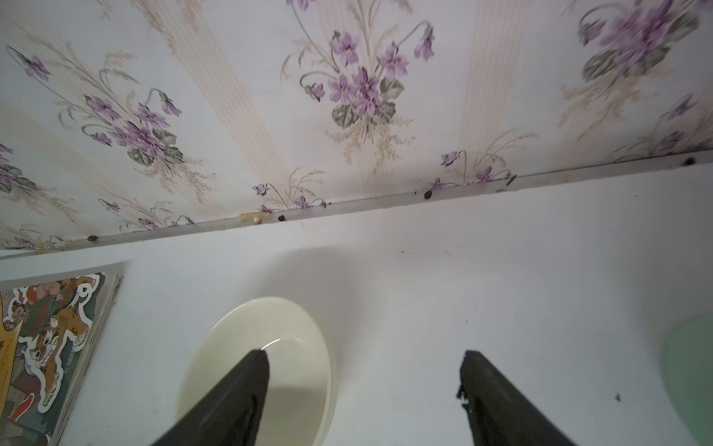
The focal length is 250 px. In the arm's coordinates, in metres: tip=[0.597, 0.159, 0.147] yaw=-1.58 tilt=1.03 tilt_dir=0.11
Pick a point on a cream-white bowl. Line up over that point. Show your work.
Cream-white bowl: pixel (268, 324)
Spot straight below the gripper: (392, 378)
Offset right in the picture ≈ -0.105 m
Offset up in the picture ≈ 0.037 m
Picture right, in the arm's axes = (cos(yaw), sin(yaw)) = (cos(-1.58), sin(-1.58)) = (-0.009, -1.000)
Picture up, in the arm's axes = (-sin(yaw), cos(yaw)) = (1.000, -0.009)
Move = offset right × picture right + offset up × picture up = -0.105 × (-0.009, -1.000) + 0.037 × (1.000, -0.009) = (0.038, 0.105) m
Target = tip + move = (0.597, 0.159) + (0.038, 0.105) = (0.635, 0.264) m
Distance to move = √(0.038² + 0.105²) = 0.112 m
Lined up before moving (within 0.02 m)? 0.112 ≥ 0.02, so no
